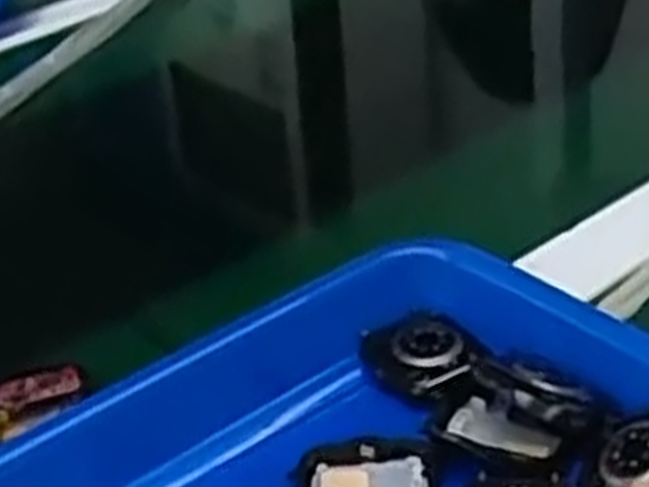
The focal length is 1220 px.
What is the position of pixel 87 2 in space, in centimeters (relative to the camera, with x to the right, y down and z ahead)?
(-15.8, -16.1, 81.1)

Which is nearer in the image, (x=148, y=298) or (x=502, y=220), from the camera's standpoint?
(x=502, y=220)

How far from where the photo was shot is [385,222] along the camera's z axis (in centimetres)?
198.9

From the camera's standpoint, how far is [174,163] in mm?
2091

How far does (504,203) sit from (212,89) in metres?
0.520

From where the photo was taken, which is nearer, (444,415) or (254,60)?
(444,415)

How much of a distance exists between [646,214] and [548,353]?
15.6cm

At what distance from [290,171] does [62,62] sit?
130.8cm

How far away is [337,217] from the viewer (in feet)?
6.700

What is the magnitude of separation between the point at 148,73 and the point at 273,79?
0.210 meters

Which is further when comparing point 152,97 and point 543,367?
point 152,97

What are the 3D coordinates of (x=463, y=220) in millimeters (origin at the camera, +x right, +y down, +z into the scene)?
(221, -37, 1937)

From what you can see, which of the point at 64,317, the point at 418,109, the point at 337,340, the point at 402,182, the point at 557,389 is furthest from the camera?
the point at 64,317

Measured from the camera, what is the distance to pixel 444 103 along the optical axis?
1.700 metres

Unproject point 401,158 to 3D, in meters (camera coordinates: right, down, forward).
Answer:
(0.116, -0.128, 1.837)

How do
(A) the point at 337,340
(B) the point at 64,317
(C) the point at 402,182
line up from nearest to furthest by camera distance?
(A) the point at 337,340 → (C) the point at 402,182 → (B) the point at 64,317

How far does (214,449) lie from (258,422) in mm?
18

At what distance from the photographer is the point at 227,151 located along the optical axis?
206.2cm

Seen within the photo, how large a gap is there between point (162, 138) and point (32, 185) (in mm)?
240

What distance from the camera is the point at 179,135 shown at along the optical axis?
2.062 metres

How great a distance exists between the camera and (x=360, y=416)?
41.3cm

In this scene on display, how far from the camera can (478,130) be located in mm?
1745

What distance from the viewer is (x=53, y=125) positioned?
205.2 cm
